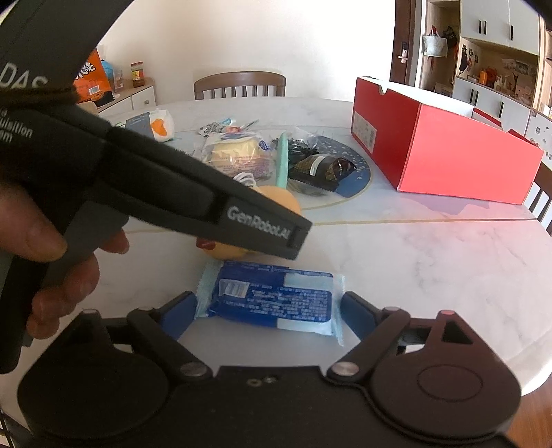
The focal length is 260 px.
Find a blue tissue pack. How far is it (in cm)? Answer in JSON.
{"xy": [284, 297], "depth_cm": 13.9}
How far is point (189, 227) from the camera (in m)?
0.07
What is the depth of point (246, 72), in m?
1.07
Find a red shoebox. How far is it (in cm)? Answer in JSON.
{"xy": [432, 143], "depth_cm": 22.8}
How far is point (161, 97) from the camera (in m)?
1.15
